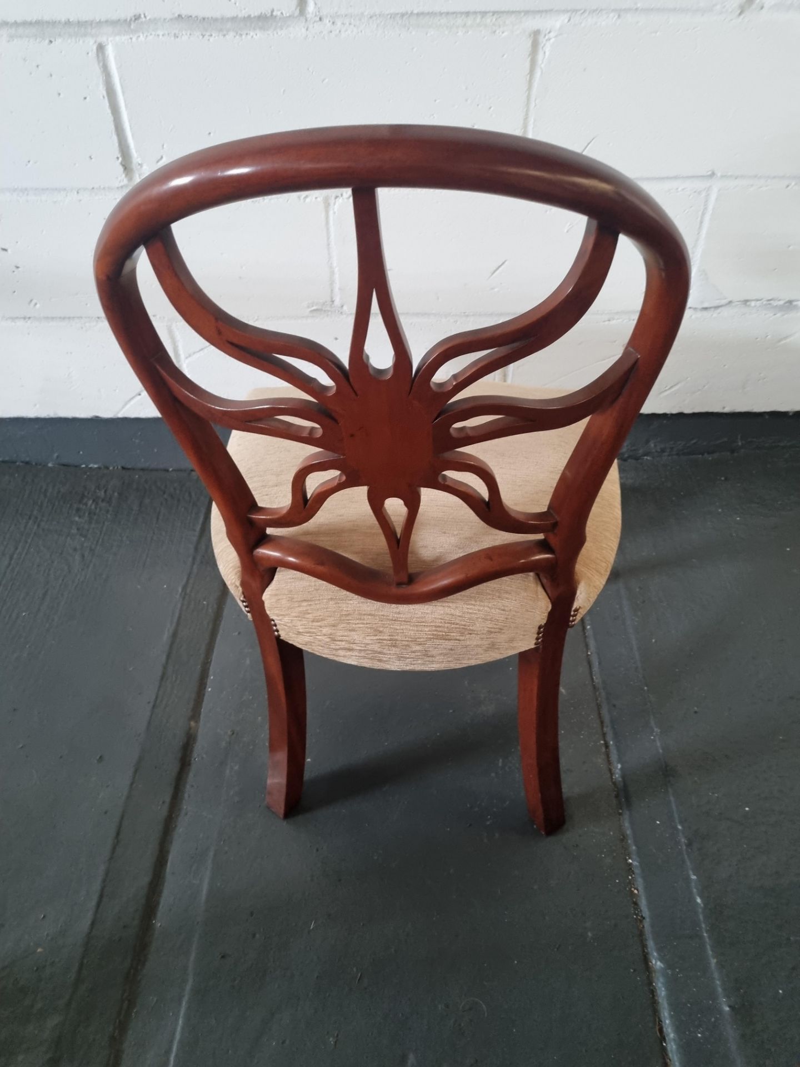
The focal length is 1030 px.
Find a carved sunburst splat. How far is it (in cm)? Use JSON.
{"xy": [393, 401], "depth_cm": 91.1}
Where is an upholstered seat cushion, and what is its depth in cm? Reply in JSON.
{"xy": [432, 546], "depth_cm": 119.7}
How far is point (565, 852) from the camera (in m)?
1.51
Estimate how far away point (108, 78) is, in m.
1.56
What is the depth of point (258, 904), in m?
1.46
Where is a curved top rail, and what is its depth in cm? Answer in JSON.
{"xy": [385, 169], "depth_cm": 75.5}
